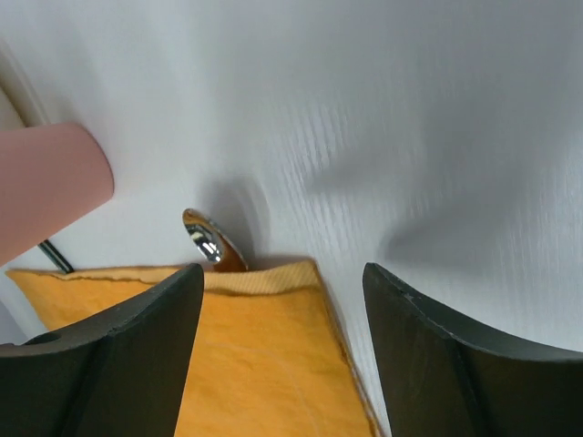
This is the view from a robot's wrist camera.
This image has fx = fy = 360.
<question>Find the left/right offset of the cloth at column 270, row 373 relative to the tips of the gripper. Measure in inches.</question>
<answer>0.4 in to the left</answer>
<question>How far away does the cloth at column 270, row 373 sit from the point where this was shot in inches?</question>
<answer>9.6 in</answer>
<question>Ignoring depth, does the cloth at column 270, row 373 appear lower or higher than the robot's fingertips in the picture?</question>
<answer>lower</answer>
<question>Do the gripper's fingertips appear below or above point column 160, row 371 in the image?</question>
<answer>above</answer>
